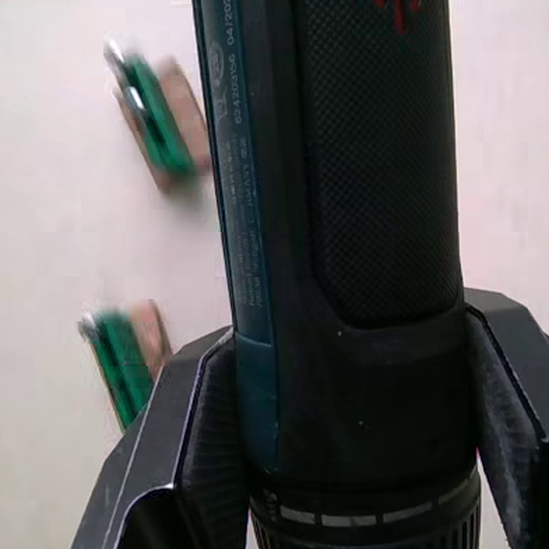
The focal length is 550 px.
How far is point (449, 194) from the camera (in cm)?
7.4
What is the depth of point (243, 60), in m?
0.066
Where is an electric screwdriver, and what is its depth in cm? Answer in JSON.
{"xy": [327, 81], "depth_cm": 6.5}
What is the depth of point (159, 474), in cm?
6.3
